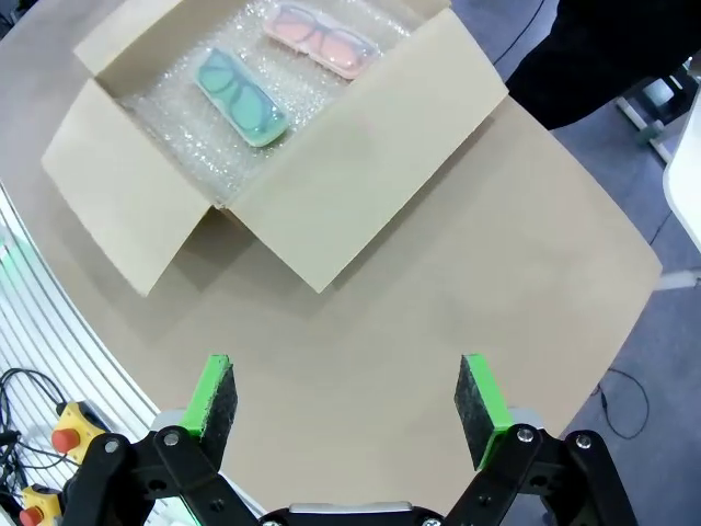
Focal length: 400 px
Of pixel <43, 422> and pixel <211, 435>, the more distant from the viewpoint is pixel <43, 422>.
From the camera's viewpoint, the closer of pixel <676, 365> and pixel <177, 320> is pixel <177, 320>.
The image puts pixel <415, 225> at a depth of 0.454 meters.
